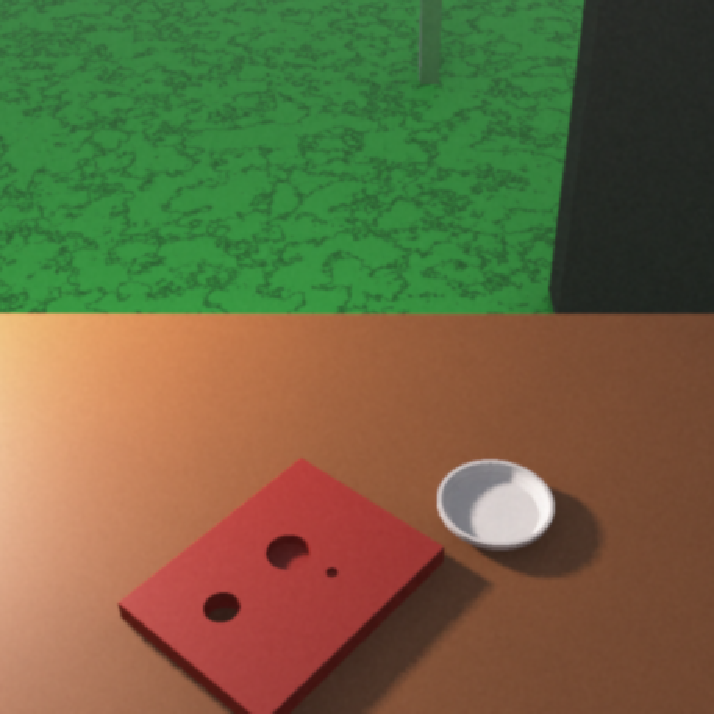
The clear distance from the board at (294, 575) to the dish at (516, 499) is 0.016 m.
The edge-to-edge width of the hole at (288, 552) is 0.028 m.
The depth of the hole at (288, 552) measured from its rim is 0.008 m.
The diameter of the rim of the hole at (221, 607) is 0.022 m.
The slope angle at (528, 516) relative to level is 0 deg.
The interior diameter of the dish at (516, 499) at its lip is 0.069 m.
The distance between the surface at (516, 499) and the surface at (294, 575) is 0.159 m.
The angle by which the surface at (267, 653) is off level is 0 deg.
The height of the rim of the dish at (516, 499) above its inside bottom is 0.010 m.
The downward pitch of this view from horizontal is 39 deg.
